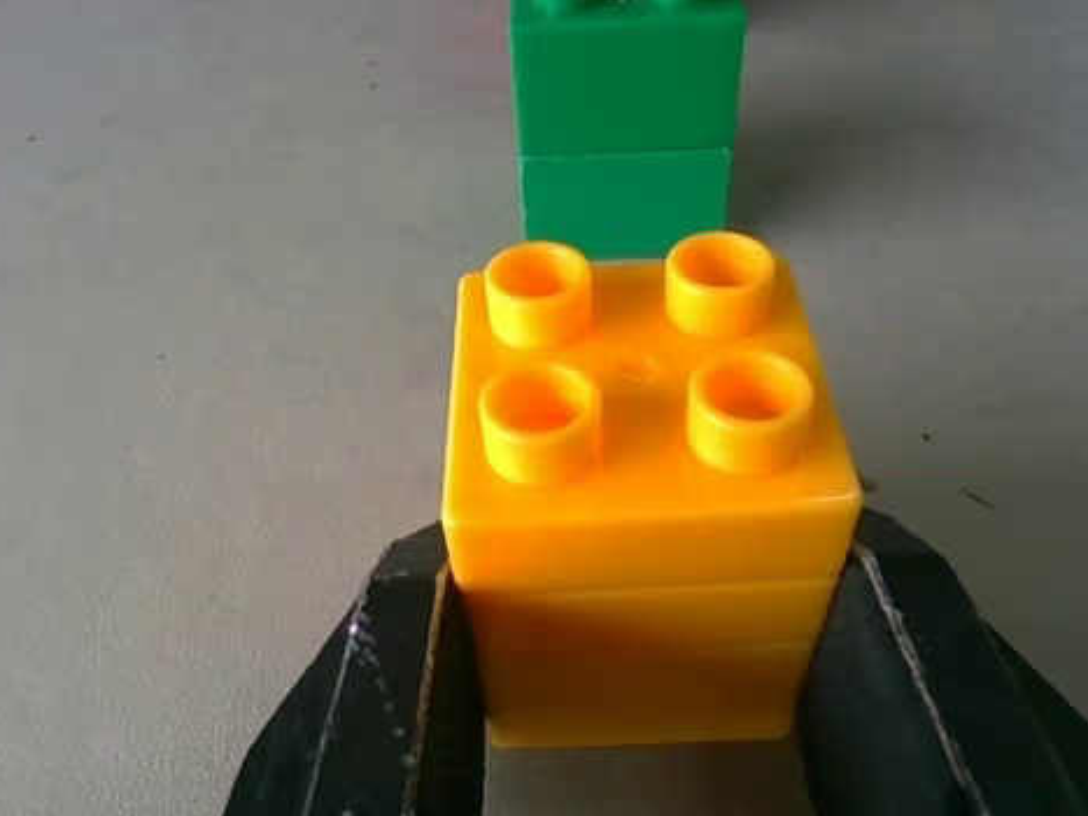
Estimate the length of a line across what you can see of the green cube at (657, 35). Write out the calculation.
Physical size ≈ 3.2 cm
Opposite edges: (511, 42), (743, 31)
Size in pixels = √((743 - 511)² + (42 - 31)²) = 232 px
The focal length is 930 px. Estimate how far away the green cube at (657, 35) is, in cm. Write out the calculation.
Distance = focal length · physical size / size in pixels = 930 · 3.2 / 232 = 12.8 cm
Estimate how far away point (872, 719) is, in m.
0.071
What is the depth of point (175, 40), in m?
0.208
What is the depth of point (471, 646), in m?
0.083
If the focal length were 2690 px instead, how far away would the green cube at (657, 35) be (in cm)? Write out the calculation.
Distance = focal length · physical size / size in pixels = 2690 · 3.2 / 232 = 37.1 cm
